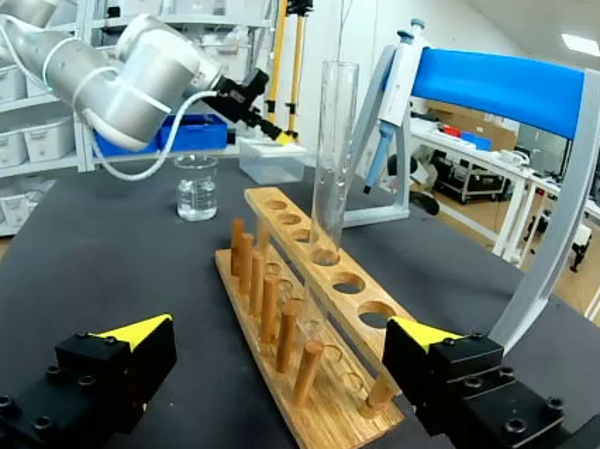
The actual distance between the spot at (x=66, y=111) and the spot at (x=80, y=6) is close to 0.9 meters.
The camera is separated from the spot at (x=221, y=145) by 1.7 meters.
The spot at (x=448, y=124) is at a depth of 2.9 meters.
From the viewpoint, the spot at (x=364, y=71) is farther than the spot at (x=66, y=111) by approximately 1.0 meters.
In the comparison between the spot at (x=465, y=187) and the spot at (x=80, y=6), the closer to the camera is the spot at (x=80, y=6).
The spot at (x=333, y=268) sits 0.2 meters from the camera.
